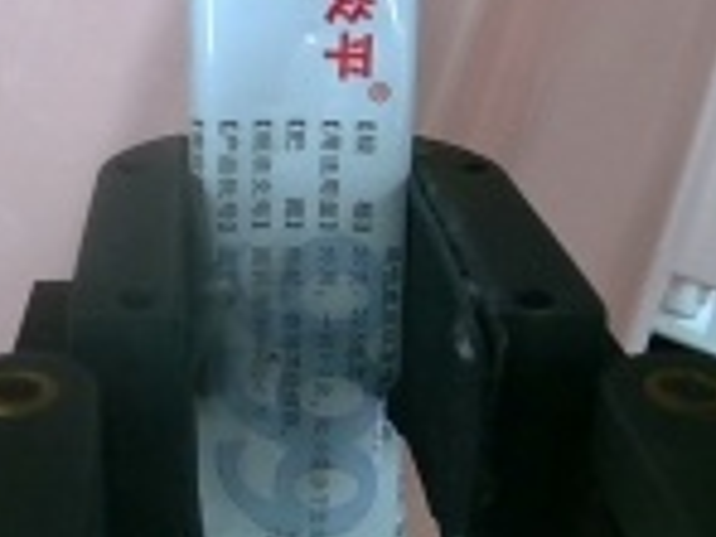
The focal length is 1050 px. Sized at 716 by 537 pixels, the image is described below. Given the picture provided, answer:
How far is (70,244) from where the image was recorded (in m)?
0.252

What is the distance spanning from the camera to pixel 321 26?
9.1cm

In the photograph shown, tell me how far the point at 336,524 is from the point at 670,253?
0.218 feet

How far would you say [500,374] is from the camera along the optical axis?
79mm

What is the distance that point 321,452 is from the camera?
0.329 feet

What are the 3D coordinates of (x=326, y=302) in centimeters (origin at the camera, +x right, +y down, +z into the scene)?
(-0.3, 0.3, 9.7)

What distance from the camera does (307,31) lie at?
0.091 meters

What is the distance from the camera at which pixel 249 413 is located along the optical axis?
9.9cm

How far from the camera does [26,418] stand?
0.067m

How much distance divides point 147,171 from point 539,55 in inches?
6.12

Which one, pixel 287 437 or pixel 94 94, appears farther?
pixel 94 94

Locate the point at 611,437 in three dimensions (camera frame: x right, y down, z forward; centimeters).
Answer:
(1.6, 1.1, 7.5)

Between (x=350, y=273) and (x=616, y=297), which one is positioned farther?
(x=616, y=297)

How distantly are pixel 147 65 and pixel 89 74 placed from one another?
0.015 meters

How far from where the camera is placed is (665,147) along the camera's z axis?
0.504 feet

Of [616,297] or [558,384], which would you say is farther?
[616,297]

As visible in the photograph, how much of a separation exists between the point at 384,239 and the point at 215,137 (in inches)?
0.71

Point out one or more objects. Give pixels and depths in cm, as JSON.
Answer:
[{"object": "white ointment tube", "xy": [307, 65], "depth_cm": 9.2}]
